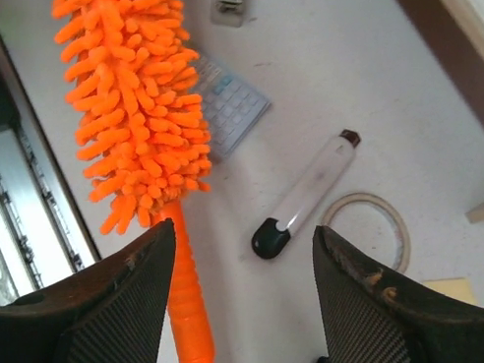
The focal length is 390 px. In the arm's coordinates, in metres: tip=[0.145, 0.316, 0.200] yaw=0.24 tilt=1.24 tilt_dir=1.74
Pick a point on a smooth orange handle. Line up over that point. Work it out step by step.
Smooth orange handle: pixel (185, 307)
Spot straight below the gripper: (198, 283)
Gap right in the image ≈ -0.014 m
Gap up in the image ≈ -0.023 m
Image right, in the arm's axes = (cos(yaw), sin(yaw)) = (cos(0.24), sin(0.24)) = (0.971, 0.238)
Image up, in the arm's axes = (-sin(yaw), cos(yaw)) = (-0.238, 0.971)
Move = gap right · image right + gap up · image up = -0.014 · (0.971, 0.238) + (-0.023) · (-0.238, 0.971) = (-0.008, -0.026) m
New position = tip + move = (0.145, 0.316) + (-0.008, -0.026) = (0.137, 0.290) m
Length of the move = √((-0.008)² + (-0.026)²) = 0.027 m
Lined up before moving (within 0.02 m)? 0.027 ≥ 0.02, so no
